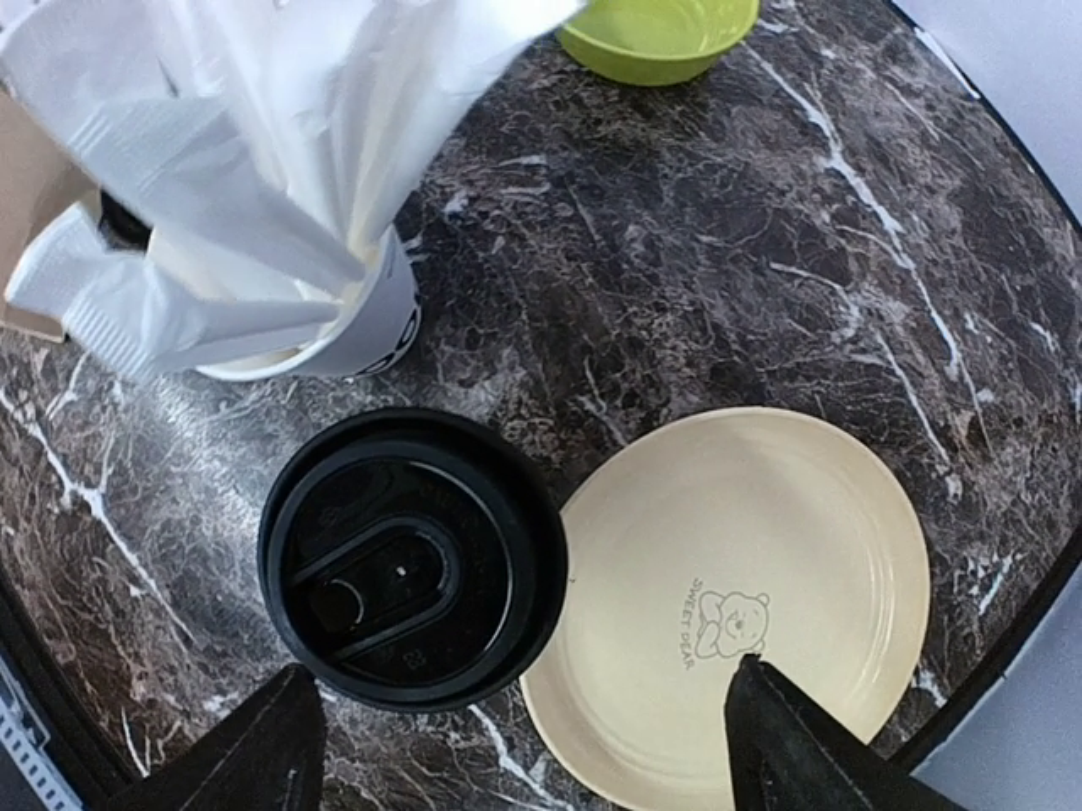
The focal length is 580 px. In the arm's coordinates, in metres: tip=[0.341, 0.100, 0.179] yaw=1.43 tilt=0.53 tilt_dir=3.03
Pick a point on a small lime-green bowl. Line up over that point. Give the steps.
Small lime-green bowl: pixel (651, 43)
Going straight down, the gripper lands at: (531, 625)
Gap right in the picture ≈ 0.065 m
Gap up in the picture ≈ 0.260 m
Picture right, in the arm's axes = (cos(yaw), sin(yaw)) = (cos(1.43), sin(1.43)) = (0.140, 0.990)
Picture up, in the arm's axes = (-sin(yaw), cos(yaw)) = (-0.990, 0.140)
Move = gap right × picture right + gap up × picture up = 0.065 × (0.140, 0.990) + 0.260 × (-0.990, 0.140) = (-0.248, 0.101) m
Target = tip + move = (0.341, 0.100) + (-0.248, 0.101) = (0.093, 0.201) m
Distance to move = √((-0.248)² + 0.101²) = 0.268 m
Lined up before the move (within 0.02 m)? 0.268 ≥ 0.02, so no
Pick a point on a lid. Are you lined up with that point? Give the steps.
Lid: pixel (415, 549)
Going straight down, the gripper lands at: (531, 625)
Gap right in the picture ≈ -0.030 m
Gap up in the picture ≈ 0.020 m
Picture right, in the arm's axes = (cos(yaw), sin(yaw)) = (cos(1.43), sin(1.43)) = (0.140, 0.990)
Picture up, in the arm's axes = (-sin(yaw), cos(yaw)) = (-0.990, 0.140)
Move = gap right × picture right + gap up × picture up = -0.030 × (0.140, 0.990) + 0.020 × (-0.990, 0.140) = (-0.024, -0.027) m
Target = tip + move = (0.341, 0.100) + (-0.024, -0.027) = (0.317, 0.073) m
Distance to move = √((-0.024)² + (-0.027)²) = 0.036 m
Lined up (within 0.02 m)? 0.036 ≥ 0.02, so no
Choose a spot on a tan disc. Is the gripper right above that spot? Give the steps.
Tan disc: pixel (746, 531)
Going straight down, the gripper lands at: (531, 625)
Gap right in the picture ≈ 0.098 m
Gap up in the picture ≈ 0.008 m
Picture right, in the arm's axes = (cos(yaw), sin(yaw)) = (cos(1.43), sin(1.43)) = (0.140, 0.990)
Picture up, in the arm's axes = (-sin(yaw), cos(yaw)) = (-0.990, 0.140)
Move = gap right × picture right + gap up × picture up = 0.098 × (0.140, 0.990) + 0.008 × (-0.990, 0.140) = (0.006, 0.098) m
Target = tip + move = (0.341, 0.100) + (0.006, 0.098) = (0.347, 0.198) m
Distance to move = √(0.006² + 0.098²) = 0.098 m
Lined up (within 0.02 m)? 0.098 ≥ 0.02, so no
